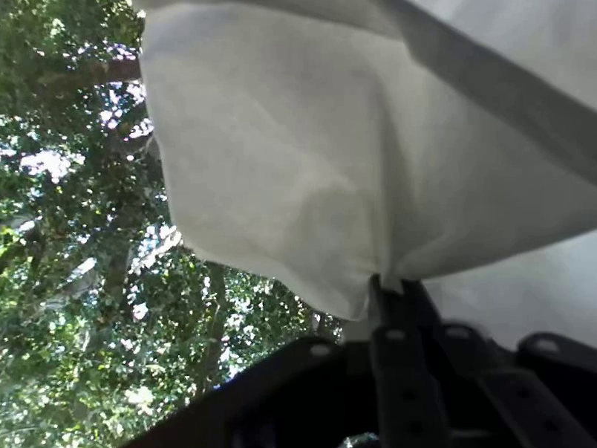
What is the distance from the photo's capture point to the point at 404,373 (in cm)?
10.4

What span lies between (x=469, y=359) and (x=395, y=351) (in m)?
0.016

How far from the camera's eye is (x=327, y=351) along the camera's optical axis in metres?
0.118

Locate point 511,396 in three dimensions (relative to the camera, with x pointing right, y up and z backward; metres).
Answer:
(0.038, -0.031, -0.096)

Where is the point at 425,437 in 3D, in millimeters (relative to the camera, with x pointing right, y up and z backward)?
(20, -34, -85)

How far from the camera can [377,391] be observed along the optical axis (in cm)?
9.8

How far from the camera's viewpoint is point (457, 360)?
11.5 cm

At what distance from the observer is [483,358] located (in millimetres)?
116

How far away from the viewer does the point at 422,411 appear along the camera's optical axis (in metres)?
0.092

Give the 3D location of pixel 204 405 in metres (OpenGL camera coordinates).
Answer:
(-0.017, -0.034, -0.100)

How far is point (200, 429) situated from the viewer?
94 mm

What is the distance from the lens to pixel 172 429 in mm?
94

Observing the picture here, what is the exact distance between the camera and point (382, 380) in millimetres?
102
